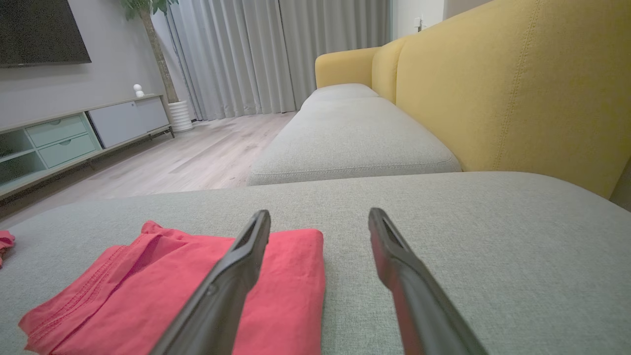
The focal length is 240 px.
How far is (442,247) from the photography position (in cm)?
24.3

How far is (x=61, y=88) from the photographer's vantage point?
1.935 metres

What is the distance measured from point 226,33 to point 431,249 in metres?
3.939

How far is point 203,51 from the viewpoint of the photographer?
3.308 m

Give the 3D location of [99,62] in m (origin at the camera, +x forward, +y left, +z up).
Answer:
(2.269, 2.115, 1.318)

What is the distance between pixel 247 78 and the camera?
3.441 m

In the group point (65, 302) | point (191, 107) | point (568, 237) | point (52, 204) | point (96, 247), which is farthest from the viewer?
point (191, 107)

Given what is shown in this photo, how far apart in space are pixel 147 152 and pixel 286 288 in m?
2.791

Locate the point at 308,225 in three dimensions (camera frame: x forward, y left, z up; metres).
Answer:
(0.300, 0.009, -0.034)

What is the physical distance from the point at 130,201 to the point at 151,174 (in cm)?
153.7

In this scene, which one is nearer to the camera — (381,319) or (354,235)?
(381,319)

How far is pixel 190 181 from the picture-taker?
1540 mm

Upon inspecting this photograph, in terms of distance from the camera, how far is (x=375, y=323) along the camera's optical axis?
0.600 ft

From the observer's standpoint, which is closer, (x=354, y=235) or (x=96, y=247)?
(x=354, y=235)

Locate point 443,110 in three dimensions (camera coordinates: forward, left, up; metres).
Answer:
(0.725, -0.384, 0.262)

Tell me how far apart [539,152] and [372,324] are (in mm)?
535

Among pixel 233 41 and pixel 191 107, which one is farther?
pixel 191 107

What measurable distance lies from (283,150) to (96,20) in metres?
3.016

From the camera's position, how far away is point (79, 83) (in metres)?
2.078

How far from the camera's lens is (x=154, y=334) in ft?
0.530

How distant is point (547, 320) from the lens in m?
0.170

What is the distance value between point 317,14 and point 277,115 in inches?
52.58

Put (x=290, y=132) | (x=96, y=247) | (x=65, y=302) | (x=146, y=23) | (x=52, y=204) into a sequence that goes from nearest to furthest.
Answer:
(x=65, y=302)
(x=96, y=247)
(x=290, y=132)
(x=52, y=204)
(x=146, y=23)
